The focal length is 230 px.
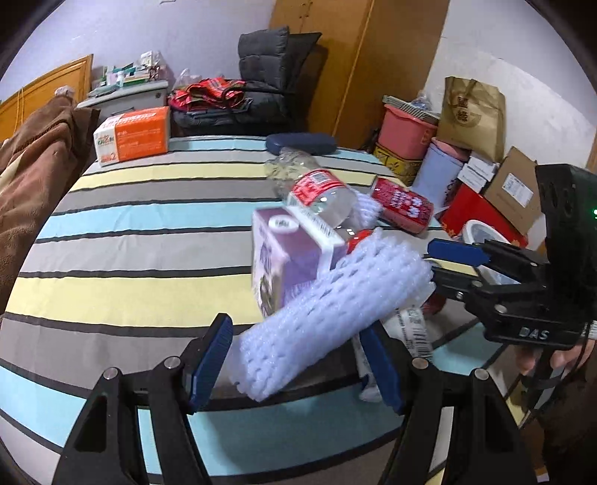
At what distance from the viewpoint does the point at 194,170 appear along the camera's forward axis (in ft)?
0.906

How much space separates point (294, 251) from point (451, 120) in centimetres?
97.4

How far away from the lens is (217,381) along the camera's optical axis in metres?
0.120

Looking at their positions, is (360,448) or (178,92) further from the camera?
(178,92)

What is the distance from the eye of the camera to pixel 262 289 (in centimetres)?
14.3

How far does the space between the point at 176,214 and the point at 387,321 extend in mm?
213

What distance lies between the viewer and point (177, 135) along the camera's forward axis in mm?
703

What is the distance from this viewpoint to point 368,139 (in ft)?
3.076

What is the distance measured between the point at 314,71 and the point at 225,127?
0.465 metres

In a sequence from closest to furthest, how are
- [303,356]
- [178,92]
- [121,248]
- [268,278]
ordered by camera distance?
[303,356], [268,278], [121,248], [178,92]

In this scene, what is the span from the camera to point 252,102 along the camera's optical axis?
702 mm

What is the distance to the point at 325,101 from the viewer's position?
2.558 ft

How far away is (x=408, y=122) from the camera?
2.421ft

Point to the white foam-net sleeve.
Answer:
(328, 317)

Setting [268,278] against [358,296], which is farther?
[268,278]

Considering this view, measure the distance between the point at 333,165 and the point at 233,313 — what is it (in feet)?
1.024

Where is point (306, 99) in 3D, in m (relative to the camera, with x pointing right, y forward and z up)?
(0.051, 0.836, 0.698)

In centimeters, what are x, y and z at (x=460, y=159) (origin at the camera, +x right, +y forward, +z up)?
(69.5, 71.2, 41.1)
